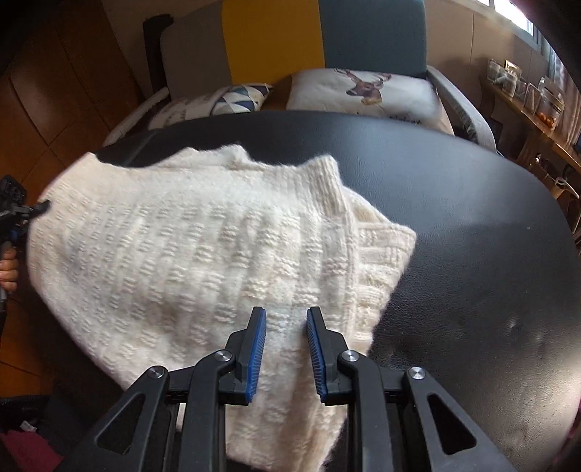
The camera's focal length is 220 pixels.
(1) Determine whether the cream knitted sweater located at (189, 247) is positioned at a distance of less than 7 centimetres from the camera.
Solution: No
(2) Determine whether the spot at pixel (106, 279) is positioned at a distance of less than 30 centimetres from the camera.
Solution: Yes
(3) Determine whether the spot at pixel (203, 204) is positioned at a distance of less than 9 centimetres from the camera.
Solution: No
